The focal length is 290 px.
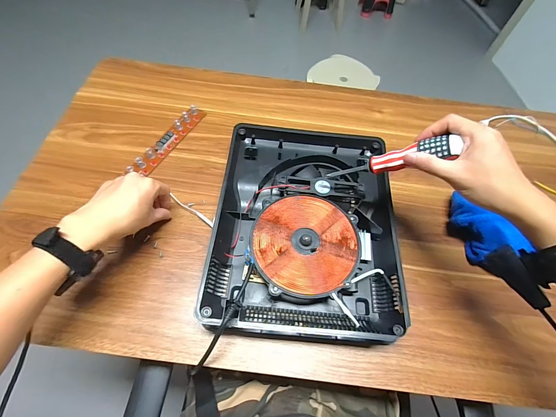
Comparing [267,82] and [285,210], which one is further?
[267,82]

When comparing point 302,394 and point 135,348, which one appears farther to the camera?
point 302,394

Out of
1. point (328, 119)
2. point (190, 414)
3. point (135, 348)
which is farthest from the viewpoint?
point (328, 119)

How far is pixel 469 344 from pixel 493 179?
0.834ft

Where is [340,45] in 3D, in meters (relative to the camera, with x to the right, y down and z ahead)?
(0.524, -1.364, 2.434)

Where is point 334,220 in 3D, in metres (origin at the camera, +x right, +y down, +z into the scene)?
(0.085, 0.018, 0.442)

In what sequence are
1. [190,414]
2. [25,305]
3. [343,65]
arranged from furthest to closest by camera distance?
[343,65], [190,414], [25,305]

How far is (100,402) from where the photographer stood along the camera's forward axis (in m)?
0.750

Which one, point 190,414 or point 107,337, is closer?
point 107,337

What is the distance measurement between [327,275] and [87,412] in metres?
0.759

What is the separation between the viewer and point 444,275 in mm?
469

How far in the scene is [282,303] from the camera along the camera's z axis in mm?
415

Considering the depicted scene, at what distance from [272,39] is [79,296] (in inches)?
101.60

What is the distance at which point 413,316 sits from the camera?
1.420 ft

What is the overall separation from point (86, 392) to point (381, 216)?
83.3 centimetres

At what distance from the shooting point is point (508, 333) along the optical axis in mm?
432

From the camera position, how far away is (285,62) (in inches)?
99.83

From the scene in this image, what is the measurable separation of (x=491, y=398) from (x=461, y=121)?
36.3 centimetres

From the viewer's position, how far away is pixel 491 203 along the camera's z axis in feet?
1.032

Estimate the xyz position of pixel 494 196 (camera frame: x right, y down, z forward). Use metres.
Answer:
(0.231, -0.013, 0.312)

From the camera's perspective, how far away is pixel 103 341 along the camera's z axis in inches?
15.62

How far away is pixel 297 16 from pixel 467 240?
7.859 feet

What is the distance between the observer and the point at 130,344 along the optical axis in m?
0.396
